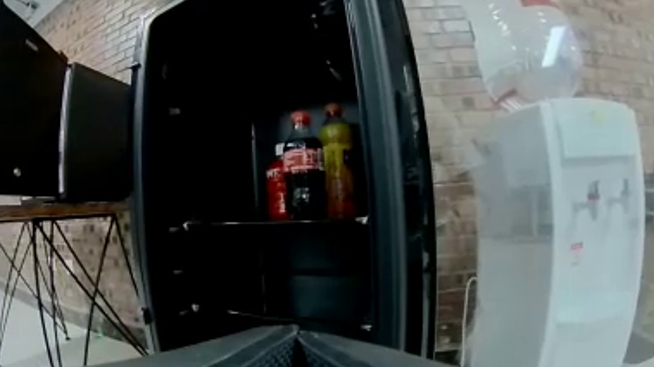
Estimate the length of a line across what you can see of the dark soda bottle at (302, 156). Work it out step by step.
Actual span ≈ 16.0 cm
Endpoints: (298, 111), (309, 217)
Span in pixels = √((309 - 298)² + (217 - 111)²) = 107 px
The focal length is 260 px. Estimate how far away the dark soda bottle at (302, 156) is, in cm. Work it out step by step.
Distance from the camera = focal length · actual span / span in pixels = 260 · 16.0 / 107 = 38.9 cm
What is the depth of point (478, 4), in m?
0.506
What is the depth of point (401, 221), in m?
0.168
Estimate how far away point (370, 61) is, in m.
0.171
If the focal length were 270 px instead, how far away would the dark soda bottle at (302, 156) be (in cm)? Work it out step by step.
Distance from the camera = focal length · actual span / span in pixels = 270 · 16.0 / 107 = 40.4 cm
